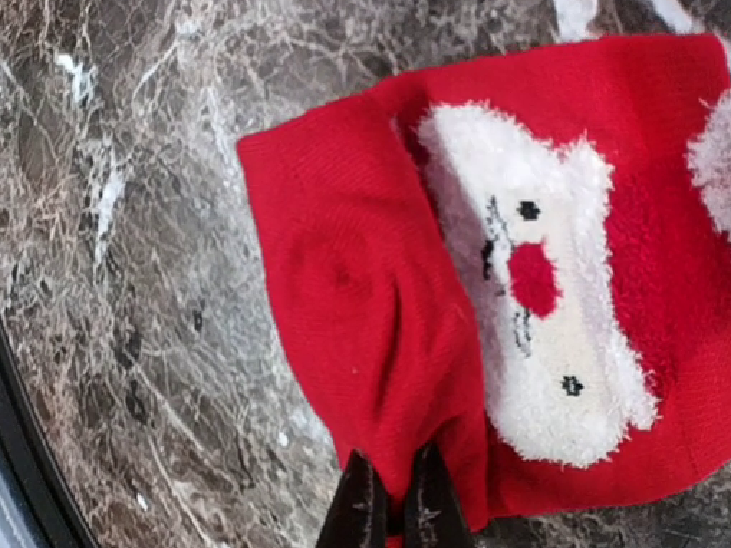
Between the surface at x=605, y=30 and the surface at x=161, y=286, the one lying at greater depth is the surface at x=161, y=286.
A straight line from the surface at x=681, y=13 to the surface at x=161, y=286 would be 0.13 m long.
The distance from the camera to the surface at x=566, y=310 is 0.07 m.
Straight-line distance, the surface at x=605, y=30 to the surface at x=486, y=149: 0.04 m.
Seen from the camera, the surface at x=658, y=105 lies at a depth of 0.06 m.
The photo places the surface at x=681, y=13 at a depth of 0.07 m.
